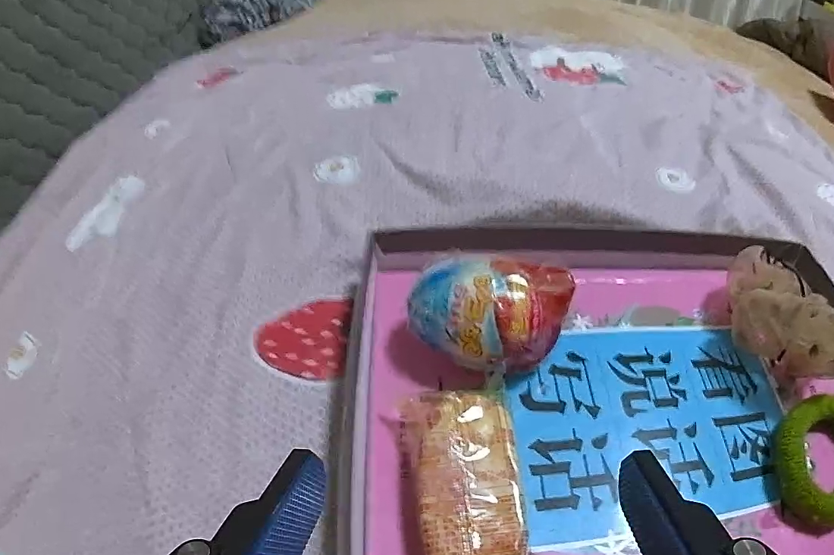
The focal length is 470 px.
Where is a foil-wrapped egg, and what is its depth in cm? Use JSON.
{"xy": [492, 317], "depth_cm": 20.2}
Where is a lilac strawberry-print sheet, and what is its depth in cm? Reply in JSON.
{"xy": [409, 154], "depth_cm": 34.7}
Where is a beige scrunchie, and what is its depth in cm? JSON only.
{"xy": [791, 317], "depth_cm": 21.3}
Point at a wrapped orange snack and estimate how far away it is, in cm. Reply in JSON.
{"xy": [473, 495], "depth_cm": 16.7}
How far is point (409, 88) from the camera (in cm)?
44.0
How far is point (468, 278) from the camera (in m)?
0.21
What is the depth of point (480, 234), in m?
0.27
